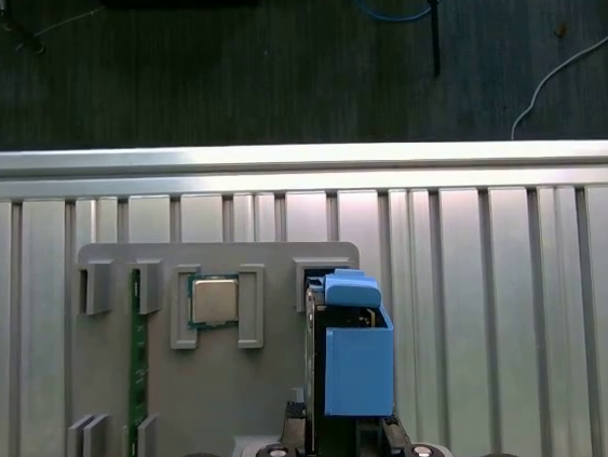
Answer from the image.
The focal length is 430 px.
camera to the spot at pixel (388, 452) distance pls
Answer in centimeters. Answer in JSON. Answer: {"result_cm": 11.7}
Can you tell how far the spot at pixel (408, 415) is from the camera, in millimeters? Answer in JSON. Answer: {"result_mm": 314}
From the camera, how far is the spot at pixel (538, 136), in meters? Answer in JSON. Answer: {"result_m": 1.176}
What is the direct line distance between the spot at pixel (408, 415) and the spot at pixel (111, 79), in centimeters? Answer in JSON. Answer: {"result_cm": 116.8}
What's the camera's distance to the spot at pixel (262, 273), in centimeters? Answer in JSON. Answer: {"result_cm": 30.5}
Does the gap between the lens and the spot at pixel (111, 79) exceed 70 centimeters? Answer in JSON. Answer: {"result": true}
